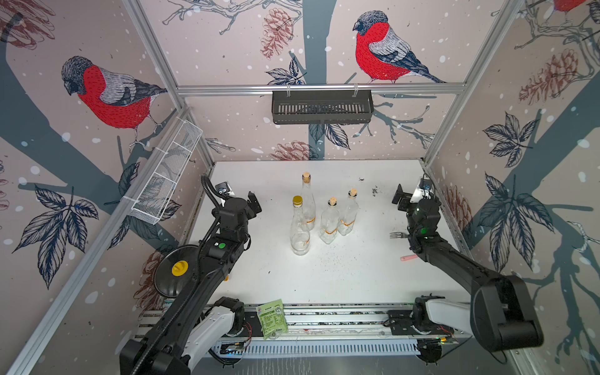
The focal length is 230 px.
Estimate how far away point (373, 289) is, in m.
0.825
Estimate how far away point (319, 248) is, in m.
0.923
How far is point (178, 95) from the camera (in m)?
0.942
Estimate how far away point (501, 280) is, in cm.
45.8
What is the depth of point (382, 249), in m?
0.931
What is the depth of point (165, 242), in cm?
90.5
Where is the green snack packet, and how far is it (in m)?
(272, 317), 0.748 m
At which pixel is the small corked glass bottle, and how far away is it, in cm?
(328, 231), 85.0 cm
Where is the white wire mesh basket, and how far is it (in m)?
(148, 208), 0.728 m
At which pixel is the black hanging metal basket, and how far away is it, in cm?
(288, 107), 95.2 cm
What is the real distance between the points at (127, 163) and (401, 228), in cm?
104.5
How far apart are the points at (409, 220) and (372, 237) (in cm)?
24.6
